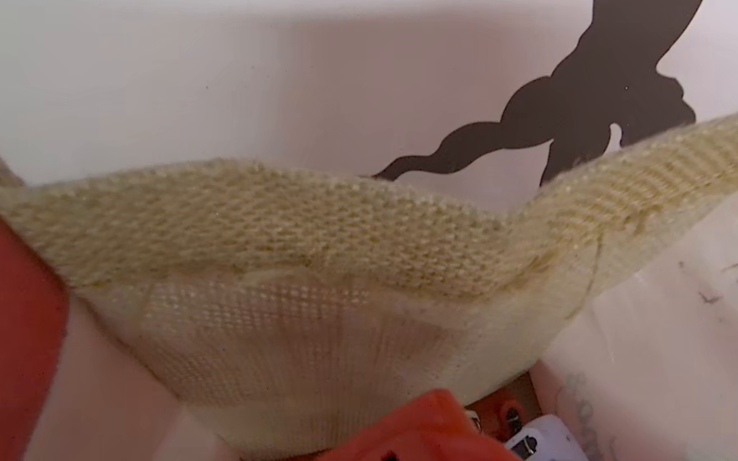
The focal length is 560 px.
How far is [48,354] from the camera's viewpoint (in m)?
0.098

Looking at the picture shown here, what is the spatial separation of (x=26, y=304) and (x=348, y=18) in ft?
0.638

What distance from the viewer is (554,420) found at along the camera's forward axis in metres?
0.239

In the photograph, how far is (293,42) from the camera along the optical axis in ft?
0.861

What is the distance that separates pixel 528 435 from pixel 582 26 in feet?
0.581

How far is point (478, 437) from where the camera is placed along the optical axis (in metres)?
0.081

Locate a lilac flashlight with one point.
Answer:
[554,451]

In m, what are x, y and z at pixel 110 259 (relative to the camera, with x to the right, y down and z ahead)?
(-0.041, 0.004, 0.096)

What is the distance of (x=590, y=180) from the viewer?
0.309 ft

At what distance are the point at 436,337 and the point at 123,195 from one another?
0.249ft

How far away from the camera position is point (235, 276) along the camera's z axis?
4.10 inches

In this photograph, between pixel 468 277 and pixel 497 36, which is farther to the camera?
pixel 497 36

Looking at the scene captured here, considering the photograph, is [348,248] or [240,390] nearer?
[348,248]

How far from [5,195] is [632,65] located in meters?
0.279

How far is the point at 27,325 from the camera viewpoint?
0.303 feet

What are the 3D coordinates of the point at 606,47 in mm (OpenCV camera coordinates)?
(120, -86, 265)

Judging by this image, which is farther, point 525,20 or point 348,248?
point 525,20

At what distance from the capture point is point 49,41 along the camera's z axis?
26.0 cm
